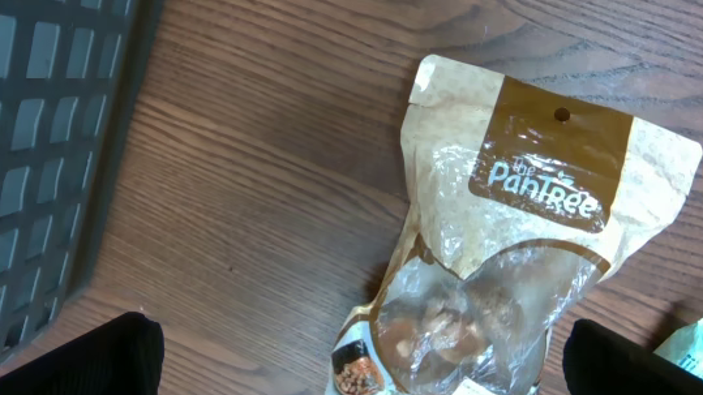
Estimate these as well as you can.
Query: Drawing a vertical line through the Pantree pouch at x=549, y=179, how many of the teal packet at x=694, y=348 and the Pantree pouch at x=549, y=179 lie strictly to its right in the picture: one or none?
A: none
B: one
Result: B
Query: If I drag the teal packet at x=694, y=348 straight toward the Pantree pouch at x=549, y=179, which way does it move in the image, right or left?
A: left
B: right
Result: A
